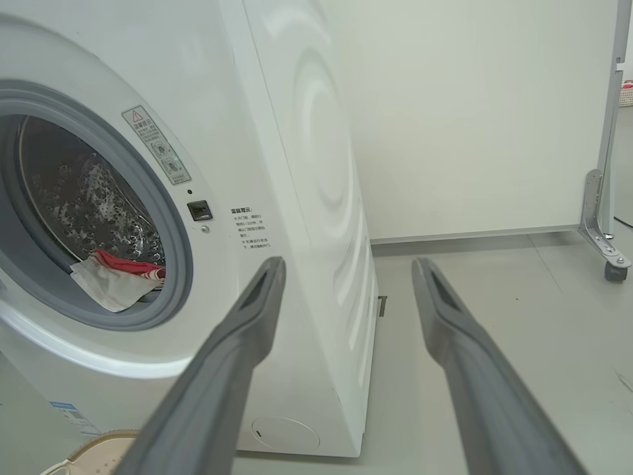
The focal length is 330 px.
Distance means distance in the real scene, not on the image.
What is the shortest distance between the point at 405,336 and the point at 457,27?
710 mm

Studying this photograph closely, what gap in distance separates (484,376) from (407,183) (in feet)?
2.948

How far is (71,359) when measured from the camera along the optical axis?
51.0 cm

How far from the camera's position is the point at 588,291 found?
72.7 cm

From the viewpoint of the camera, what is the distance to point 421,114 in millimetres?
827

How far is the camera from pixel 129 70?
28.7 cm

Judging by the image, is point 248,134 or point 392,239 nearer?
point 248,134

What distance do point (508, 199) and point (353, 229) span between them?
0.509 metres

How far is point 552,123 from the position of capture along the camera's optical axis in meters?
0.763

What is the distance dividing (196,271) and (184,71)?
21.4cm

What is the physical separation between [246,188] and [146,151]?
0.370 ft

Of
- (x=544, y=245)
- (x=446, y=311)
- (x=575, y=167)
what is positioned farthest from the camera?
(x=544, y=245)

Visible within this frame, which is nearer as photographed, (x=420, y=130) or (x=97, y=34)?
(x=97, y=34)

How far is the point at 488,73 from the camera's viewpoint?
75.2 centimetres

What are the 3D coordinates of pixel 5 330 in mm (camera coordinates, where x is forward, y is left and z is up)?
(511, 497, -147)

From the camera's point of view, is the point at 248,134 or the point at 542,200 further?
the point at 542,200

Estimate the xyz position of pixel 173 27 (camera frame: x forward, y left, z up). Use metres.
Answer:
(0.267, 0.112, 0.164)

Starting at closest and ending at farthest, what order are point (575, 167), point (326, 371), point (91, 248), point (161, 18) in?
point (161, 18), point (326, 371), point (91, 248), point (575, 167)

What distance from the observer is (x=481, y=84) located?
30.18 inches

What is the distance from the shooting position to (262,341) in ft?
0.277

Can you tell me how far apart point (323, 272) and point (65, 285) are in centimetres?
40.0

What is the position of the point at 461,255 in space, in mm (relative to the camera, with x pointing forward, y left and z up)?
(990, -449, -56)

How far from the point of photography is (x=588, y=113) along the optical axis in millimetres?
734
